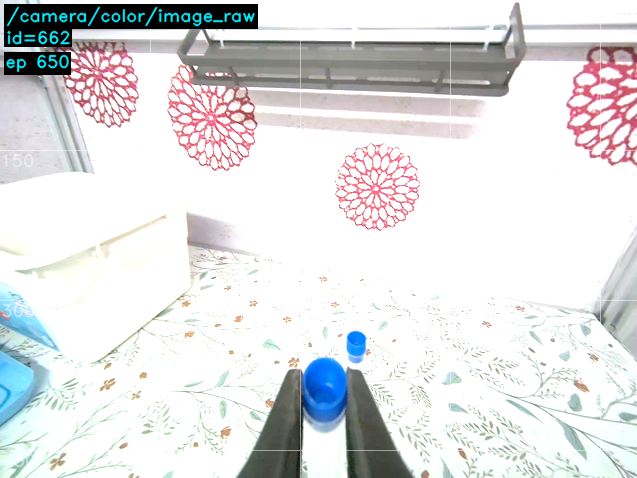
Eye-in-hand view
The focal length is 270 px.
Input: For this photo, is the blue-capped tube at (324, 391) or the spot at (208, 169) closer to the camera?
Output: blue-capped tube at (324, 391)
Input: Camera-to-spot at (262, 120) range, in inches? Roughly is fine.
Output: 21
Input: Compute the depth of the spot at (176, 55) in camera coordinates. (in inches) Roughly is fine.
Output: 21
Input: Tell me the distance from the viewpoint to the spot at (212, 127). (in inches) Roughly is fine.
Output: 23
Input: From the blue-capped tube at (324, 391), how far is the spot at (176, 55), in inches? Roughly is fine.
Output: 26
